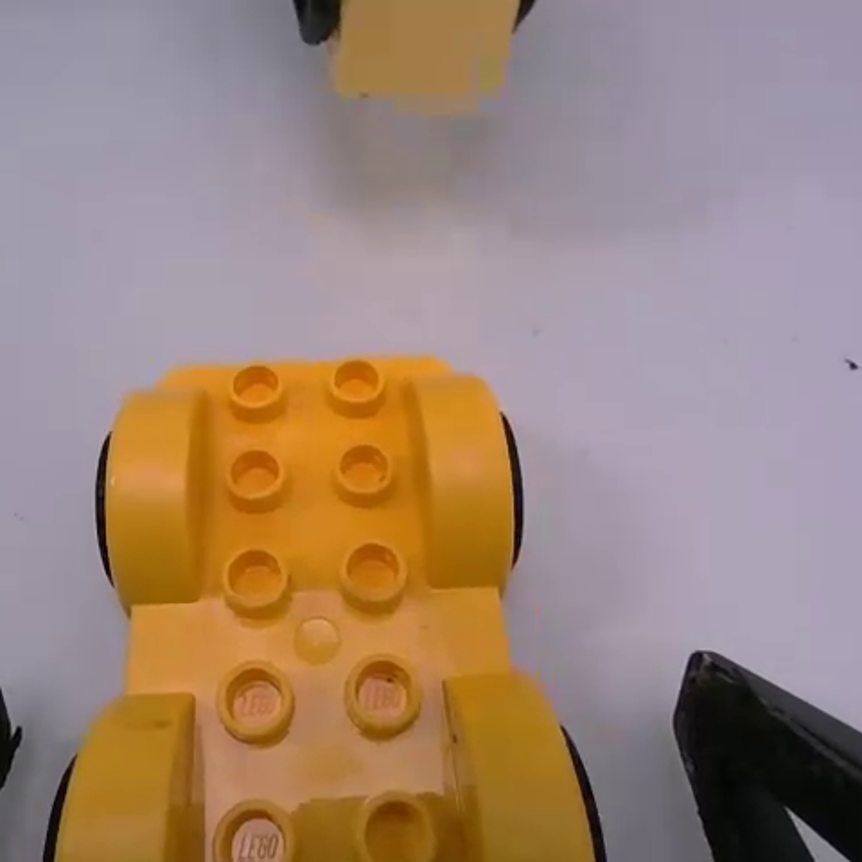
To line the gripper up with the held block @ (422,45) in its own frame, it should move 15 mm to the right and 82 mm up.
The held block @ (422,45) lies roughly 115 mm from the fingertips.
